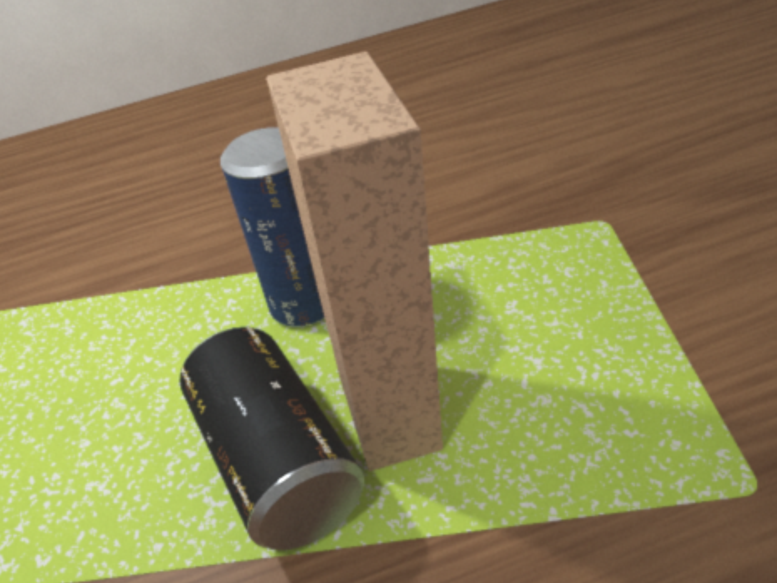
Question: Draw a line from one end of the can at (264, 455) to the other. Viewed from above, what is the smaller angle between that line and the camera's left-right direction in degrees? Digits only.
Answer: 59

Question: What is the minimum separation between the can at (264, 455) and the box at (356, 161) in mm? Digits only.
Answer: 10

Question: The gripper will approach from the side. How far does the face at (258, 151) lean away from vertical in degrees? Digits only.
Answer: 90

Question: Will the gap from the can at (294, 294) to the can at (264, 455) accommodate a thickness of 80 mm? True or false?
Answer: False.

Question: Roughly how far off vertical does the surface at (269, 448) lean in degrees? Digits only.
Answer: 81

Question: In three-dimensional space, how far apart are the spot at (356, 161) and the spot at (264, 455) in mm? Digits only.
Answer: 155

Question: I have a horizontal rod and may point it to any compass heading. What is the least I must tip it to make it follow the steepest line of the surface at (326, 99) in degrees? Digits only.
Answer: 0

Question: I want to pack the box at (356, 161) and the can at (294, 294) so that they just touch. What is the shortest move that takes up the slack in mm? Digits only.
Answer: 56

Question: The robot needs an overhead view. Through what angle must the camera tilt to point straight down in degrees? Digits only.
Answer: 48

